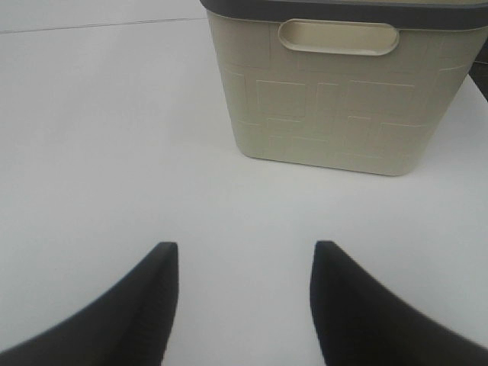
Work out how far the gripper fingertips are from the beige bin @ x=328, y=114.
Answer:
28.8 cm
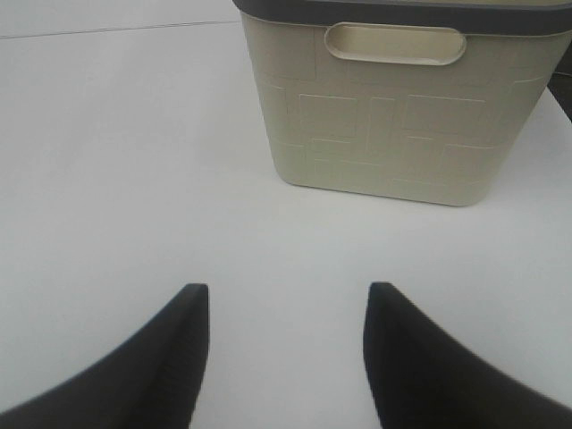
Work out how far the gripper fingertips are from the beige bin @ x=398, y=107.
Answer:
26.9 cm
